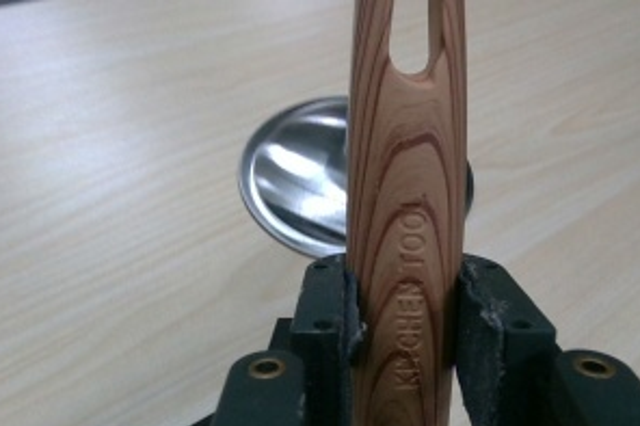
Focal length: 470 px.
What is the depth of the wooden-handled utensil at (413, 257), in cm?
9.8
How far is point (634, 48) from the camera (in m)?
0.44
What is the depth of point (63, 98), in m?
0.32
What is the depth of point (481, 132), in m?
0.34
